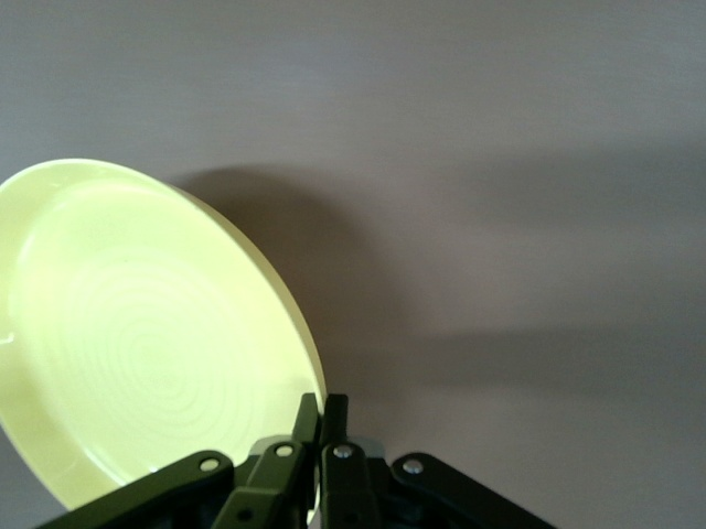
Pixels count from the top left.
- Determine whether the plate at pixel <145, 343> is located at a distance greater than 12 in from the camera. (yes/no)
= No
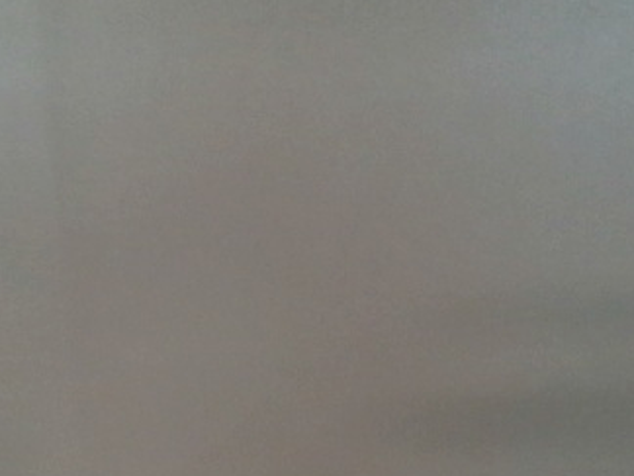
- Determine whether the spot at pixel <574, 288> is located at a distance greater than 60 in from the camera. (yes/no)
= No
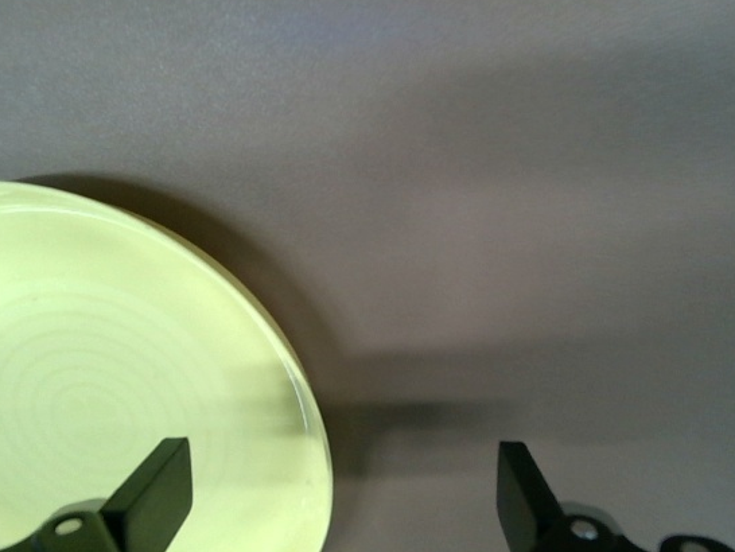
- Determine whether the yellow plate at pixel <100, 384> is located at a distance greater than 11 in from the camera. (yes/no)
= No
